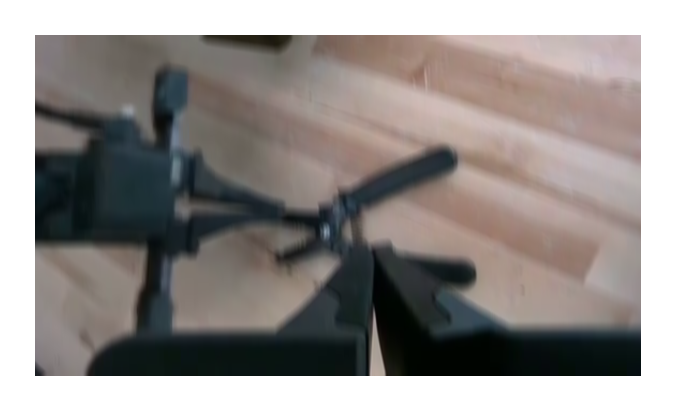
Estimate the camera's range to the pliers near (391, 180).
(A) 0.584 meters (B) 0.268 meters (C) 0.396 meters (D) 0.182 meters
B
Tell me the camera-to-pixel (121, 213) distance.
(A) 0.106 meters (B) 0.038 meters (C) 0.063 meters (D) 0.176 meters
D
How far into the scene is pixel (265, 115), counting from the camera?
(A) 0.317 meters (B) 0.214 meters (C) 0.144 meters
A
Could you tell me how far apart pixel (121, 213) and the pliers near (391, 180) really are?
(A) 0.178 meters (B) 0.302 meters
A
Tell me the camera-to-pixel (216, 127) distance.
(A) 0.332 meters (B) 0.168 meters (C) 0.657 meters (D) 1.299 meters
A
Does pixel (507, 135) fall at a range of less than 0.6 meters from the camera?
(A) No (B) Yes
B
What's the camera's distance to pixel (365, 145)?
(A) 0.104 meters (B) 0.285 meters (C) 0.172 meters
B
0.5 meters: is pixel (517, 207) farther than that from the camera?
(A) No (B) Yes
A
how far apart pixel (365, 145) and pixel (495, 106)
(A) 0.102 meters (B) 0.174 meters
A
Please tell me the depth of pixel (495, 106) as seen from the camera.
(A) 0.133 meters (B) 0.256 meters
B
